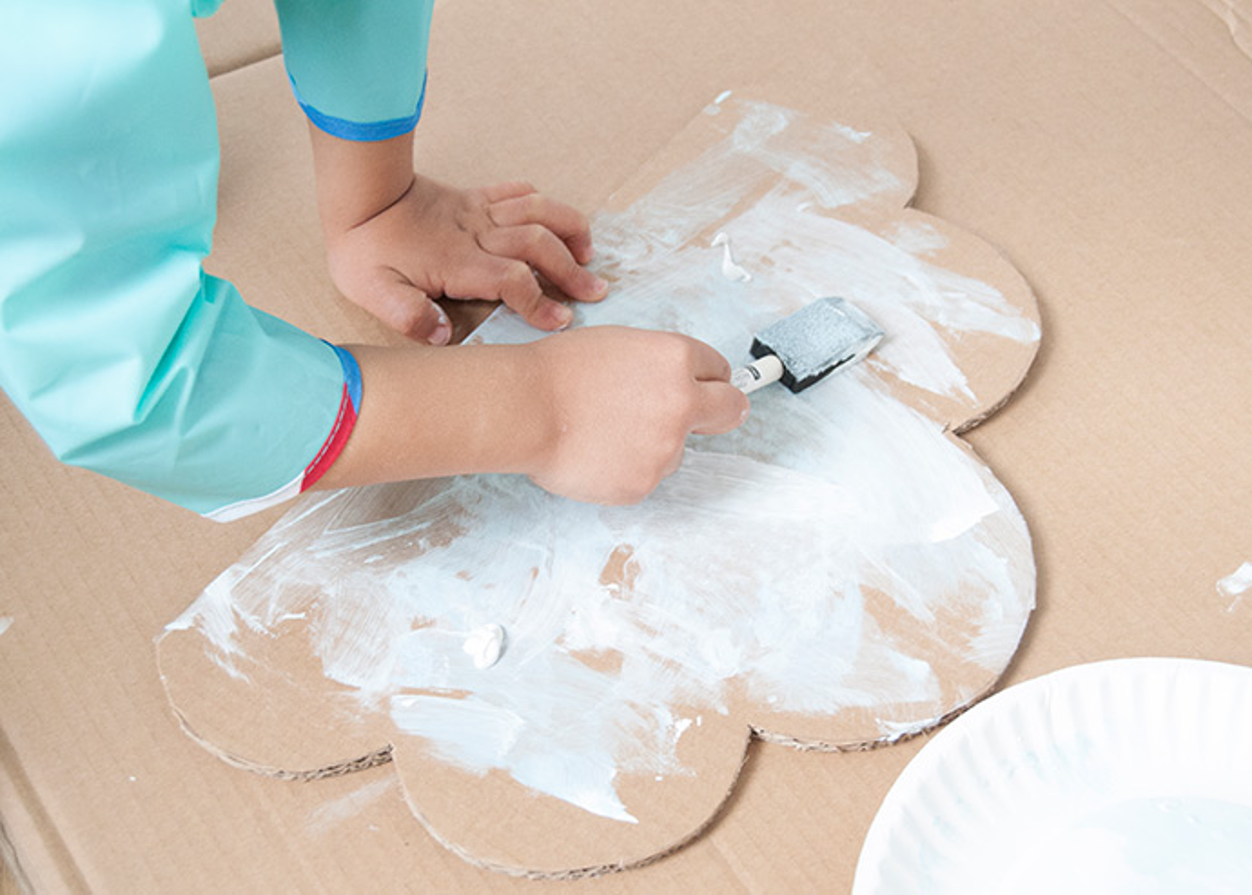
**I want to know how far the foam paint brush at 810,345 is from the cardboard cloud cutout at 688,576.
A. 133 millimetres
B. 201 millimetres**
A

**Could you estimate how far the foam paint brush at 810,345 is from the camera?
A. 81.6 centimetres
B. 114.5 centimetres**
A

